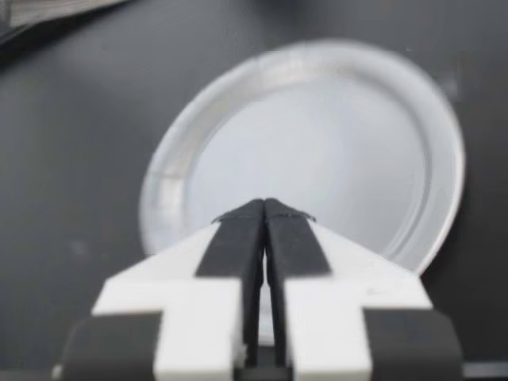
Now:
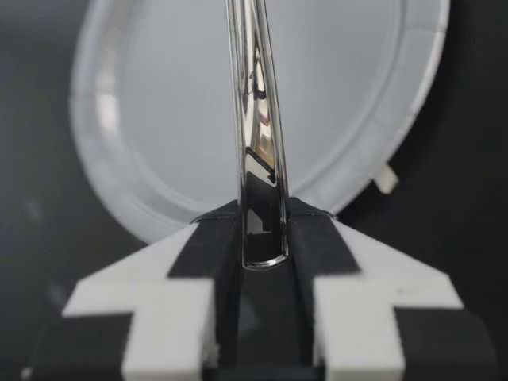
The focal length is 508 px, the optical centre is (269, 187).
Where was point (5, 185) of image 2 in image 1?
[56, 224]
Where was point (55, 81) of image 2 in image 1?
[128, 154]
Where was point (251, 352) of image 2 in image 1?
out of view
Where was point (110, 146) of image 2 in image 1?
[167, 222]
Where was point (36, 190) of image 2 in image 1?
[84, 237]
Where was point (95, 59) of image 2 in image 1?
[173, 151]
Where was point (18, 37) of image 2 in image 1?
[103, 107]
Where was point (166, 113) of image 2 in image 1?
[221, 212]
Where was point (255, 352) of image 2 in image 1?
out of view
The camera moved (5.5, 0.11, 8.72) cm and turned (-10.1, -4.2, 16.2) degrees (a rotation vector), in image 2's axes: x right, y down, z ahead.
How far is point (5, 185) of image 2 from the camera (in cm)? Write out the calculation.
Match in image 1: (56, 224)
Lens distortion: small
With the camera's turn undone = (56, 224) rotated by (10.1, 4.2, -16.2) degrees = (105, 187)
Disparity in x = 105 - 5 = 100 px
Pixels from centre = 105 - 269 = -164 px
Depth = (focal length * move right - pixels from centre * move ahead) / disparity = (508 * 5.5 - (-164) * 8.72) / 100 = (2794 - (-1430.08)) / 100 = 4224.08 / 100 = 42.2 cm
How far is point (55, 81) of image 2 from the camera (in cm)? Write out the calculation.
Match in image 1: (128, 154)
Lens distortion: small
With the camera's turn undone = (128, 154) rotated by (10.1, 4.2, -16.2) degrees = (148, 101)
Disparity in x = 148 - 55 = 93 px
Pixels from centre = 148 - 269 = -121 px
Depth = (focal length * move right - pixels from centre * move ahead) / disparity = (508 * 5.5 - (-121) * 8.72) / 93 = (2794 - (-1055.12)) / 93 = 3849.12 / 93 = 41.4 cm
